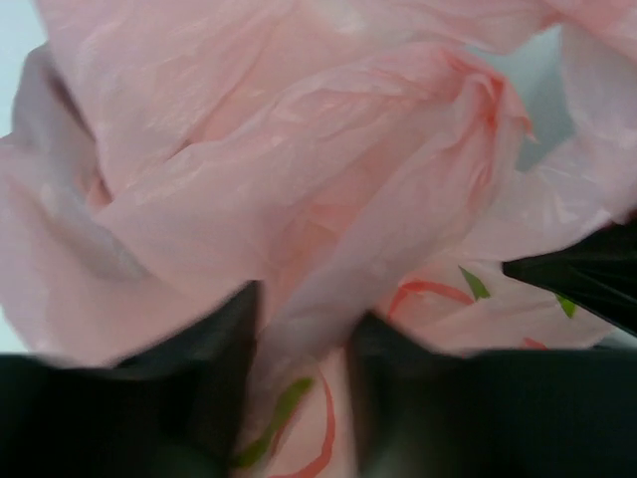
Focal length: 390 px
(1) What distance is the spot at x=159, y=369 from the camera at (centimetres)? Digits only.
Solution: 6.7
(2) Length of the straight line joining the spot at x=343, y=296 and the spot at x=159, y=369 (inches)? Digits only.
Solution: 2.2
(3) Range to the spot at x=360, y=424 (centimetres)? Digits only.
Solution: 8.4
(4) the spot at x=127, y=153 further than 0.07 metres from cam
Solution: Yes
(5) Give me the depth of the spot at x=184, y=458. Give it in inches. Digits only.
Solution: 2.7
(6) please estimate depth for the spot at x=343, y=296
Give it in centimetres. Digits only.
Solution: 11.1
